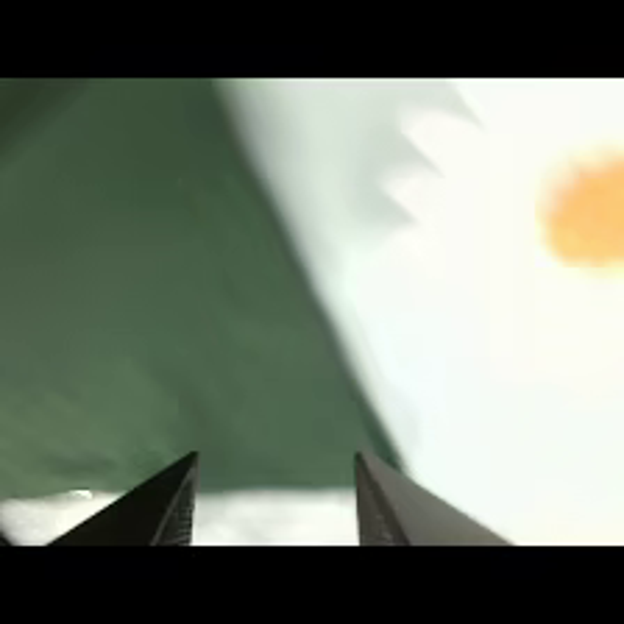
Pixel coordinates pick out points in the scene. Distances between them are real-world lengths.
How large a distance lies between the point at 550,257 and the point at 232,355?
0.145m

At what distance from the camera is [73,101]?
25.7 cm

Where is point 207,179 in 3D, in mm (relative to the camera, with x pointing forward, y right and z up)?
(245, -24, 64)

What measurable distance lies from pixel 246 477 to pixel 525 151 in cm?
21.9

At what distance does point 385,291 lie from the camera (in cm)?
23.2

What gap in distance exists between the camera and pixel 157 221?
27.0 centimetres

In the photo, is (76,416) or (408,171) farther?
(76,416)

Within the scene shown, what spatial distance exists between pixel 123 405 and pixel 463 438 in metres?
0.193

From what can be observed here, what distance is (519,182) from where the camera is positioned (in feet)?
0.616

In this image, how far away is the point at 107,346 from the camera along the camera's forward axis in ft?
1.108

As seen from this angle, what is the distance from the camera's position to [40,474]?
0.465 meters

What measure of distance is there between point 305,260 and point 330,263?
10mm

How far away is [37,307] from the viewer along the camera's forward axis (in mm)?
348

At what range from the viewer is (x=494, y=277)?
0.208 metres

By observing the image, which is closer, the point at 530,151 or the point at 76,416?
the point at 530,151

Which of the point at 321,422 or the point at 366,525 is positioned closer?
the point at 366,525

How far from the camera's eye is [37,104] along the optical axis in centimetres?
26.7

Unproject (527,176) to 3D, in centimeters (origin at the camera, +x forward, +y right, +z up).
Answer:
(18.6, 7.5, 4.9)

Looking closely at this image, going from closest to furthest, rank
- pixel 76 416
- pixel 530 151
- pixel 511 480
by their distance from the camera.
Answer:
pixel 530 151, pixel 511 480, pixel 76 416

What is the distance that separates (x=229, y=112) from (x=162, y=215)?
0.196 feet

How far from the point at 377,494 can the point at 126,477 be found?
0.886ft

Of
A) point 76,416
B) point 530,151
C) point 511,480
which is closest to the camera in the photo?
point 530,151

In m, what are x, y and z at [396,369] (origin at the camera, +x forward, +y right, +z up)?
(0.249, 0.049, -0.009)
